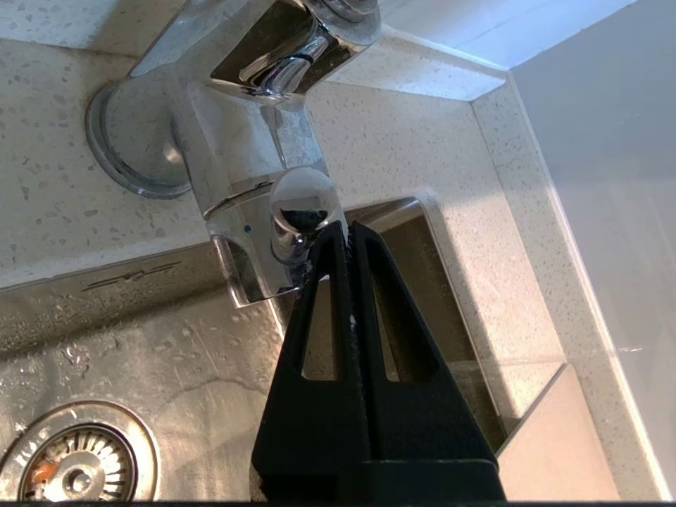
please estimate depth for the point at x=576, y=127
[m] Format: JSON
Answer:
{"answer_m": 0.536}
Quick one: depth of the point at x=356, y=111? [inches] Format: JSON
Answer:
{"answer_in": 16.4}
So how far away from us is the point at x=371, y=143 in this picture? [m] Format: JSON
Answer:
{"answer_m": 0.415}
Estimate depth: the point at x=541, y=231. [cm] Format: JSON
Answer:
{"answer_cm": 57.0}
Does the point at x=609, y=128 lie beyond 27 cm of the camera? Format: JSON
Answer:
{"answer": true}
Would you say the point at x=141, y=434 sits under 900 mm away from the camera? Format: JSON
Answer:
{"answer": true}
